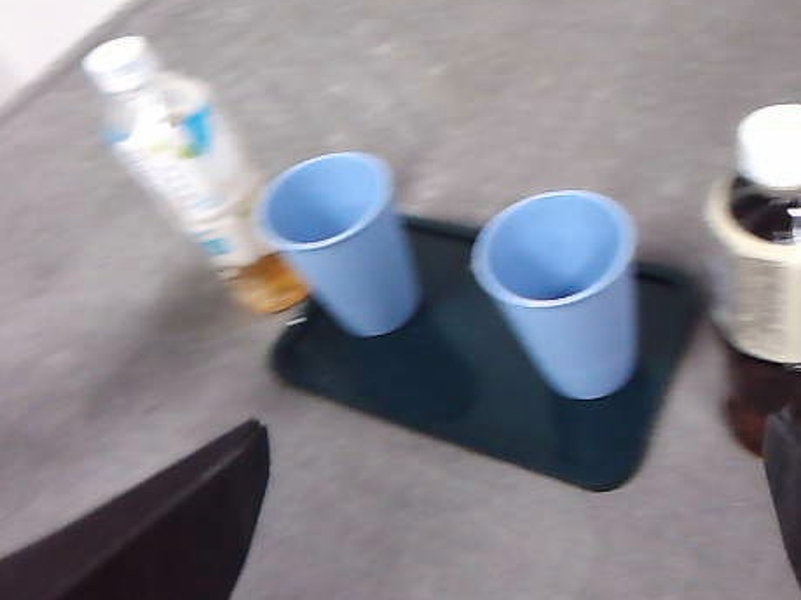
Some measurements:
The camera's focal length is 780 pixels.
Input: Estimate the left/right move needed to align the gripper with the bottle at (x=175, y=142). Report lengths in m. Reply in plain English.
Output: The side-to-side move that centers the gripper on the bottle at (x=175, y=142) is 0.208 metres to the left.
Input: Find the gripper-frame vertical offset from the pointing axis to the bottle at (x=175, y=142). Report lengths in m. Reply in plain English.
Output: For the arm to point straight at the bottle at (x=175, y=142), its up/down shift in the gripper's frame is 0.038 metres down.
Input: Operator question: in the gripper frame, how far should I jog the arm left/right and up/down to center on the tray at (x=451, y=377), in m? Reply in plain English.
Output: The alignment correction needed for the tray at (x=451, y=377) in the gripper frame is 0.042 metres to the left and 0.184 metres down.
